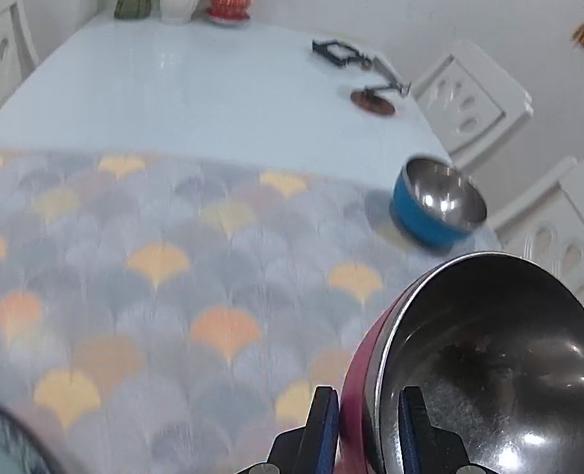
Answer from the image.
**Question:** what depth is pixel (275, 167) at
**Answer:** roughly 0.498 m

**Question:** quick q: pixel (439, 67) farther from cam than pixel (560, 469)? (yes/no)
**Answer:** yes

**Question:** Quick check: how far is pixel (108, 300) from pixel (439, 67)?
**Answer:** roughly 0.909 m

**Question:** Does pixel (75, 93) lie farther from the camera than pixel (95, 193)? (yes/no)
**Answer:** yes

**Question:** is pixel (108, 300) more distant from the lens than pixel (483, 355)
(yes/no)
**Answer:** yes

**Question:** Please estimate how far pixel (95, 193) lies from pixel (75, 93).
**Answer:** roughly 0.266 m

